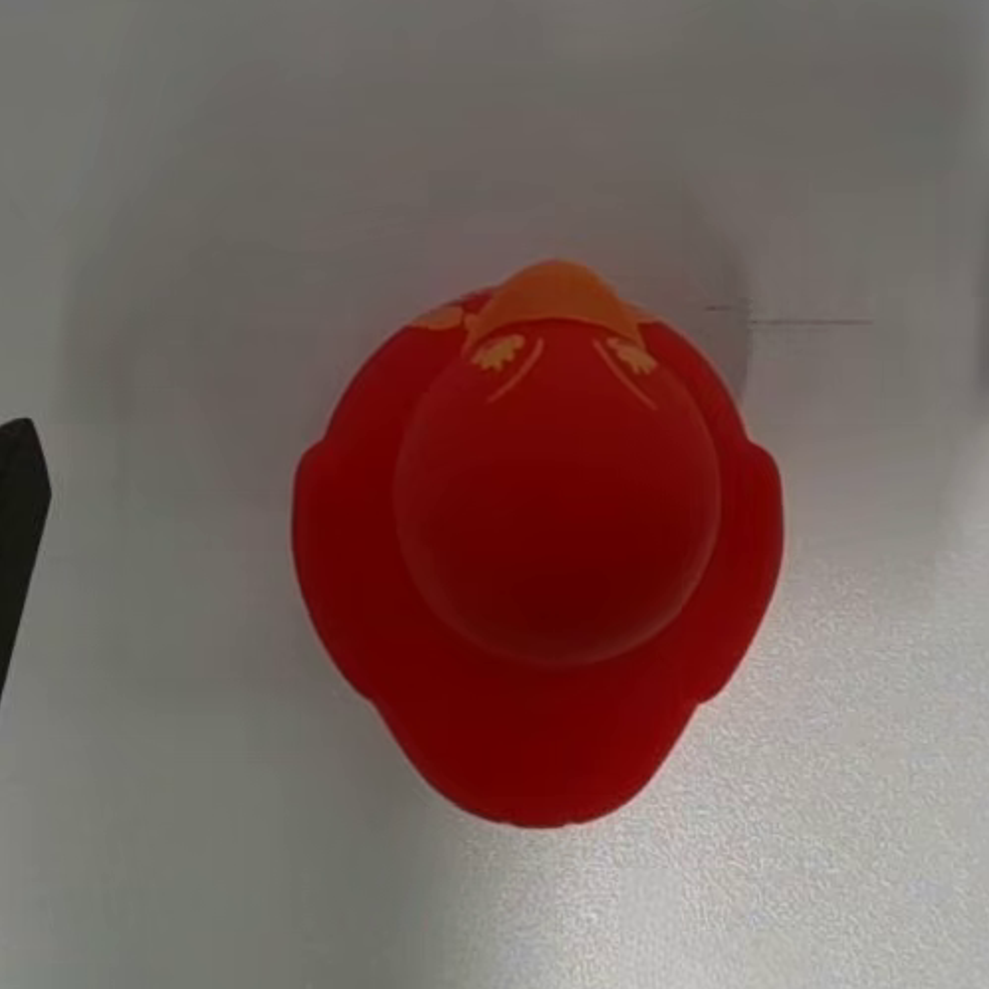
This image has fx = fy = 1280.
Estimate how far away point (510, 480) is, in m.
0.10
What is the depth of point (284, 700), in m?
0.14
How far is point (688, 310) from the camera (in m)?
0.13
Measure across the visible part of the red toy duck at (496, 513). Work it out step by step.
True size: about 4.5 cm
Edges: (345, 394), (719, 689)
Size in pixels = sqrt((719 - 345)^2 + (689 - 394)^2) = 476 px
